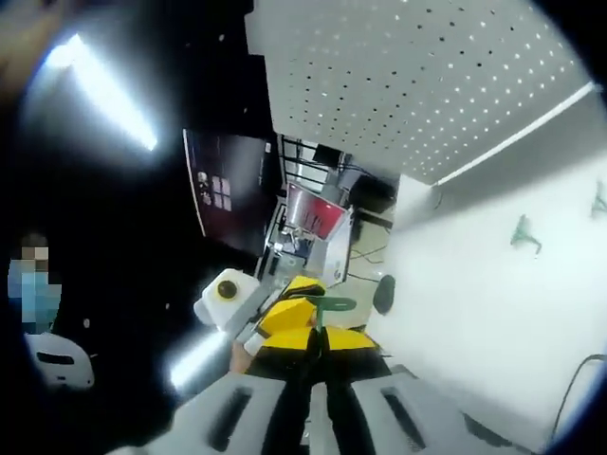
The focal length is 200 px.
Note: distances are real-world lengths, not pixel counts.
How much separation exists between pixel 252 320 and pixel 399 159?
36.5 cm

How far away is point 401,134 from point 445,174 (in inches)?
5.48

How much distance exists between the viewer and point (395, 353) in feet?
1.11

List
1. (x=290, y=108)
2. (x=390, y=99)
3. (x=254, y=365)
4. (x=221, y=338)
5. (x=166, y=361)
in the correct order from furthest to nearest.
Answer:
(x=221, y=338), (x=166, y=361), (x=290, y=108), (x=390, y=99), (x=254, y=365)

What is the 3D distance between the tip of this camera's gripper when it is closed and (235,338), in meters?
0.14

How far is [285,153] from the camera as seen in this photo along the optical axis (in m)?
5.59

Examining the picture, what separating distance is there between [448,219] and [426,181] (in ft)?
0.35

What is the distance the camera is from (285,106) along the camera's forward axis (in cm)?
28.9

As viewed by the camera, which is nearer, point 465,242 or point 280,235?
point 465,242

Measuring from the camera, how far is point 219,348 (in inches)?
111.85

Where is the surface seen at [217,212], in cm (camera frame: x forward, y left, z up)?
(80.5, 42.9, 8.8)

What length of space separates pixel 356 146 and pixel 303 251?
4.95 metres

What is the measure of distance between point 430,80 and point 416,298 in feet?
1.23

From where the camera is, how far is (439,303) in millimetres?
279

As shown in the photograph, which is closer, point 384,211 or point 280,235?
point 384,211

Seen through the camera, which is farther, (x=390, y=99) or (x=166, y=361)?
(x=166, y=361)

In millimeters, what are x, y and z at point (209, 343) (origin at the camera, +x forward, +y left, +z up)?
(2826, 1903, -1986)

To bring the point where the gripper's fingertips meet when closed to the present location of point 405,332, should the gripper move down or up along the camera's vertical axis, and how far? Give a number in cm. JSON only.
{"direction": "down", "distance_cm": 14.6}

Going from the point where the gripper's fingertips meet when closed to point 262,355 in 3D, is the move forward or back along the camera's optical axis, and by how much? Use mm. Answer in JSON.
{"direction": "back", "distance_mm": 58}

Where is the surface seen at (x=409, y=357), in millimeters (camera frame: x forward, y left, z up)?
(291, -175, -233)

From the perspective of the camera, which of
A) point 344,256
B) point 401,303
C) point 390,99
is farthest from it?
point 344,256

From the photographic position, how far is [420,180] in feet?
1.27

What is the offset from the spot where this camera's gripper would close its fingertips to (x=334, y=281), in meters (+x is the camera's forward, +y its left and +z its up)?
(0.557, -0.055, -0.113)

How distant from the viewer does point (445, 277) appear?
0.29 metres

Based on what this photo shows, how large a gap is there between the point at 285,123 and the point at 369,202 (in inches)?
94.49

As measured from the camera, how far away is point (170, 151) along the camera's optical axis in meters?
1.78

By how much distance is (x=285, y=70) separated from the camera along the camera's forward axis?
0.686 feet
